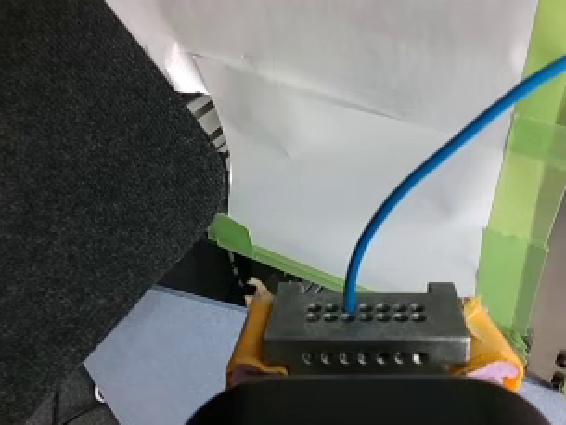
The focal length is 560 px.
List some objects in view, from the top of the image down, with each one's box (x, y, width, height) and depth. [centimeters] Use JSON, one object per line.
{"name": "white paper sheet", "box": [111, 0, 425, 293], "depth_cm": 40.4}
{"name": "white paper sheet", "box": [108, 0, 100, 95], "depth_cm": 45.5}
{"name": "green tape strip", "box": [208, 215, 135, 76], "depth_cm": 57.9}

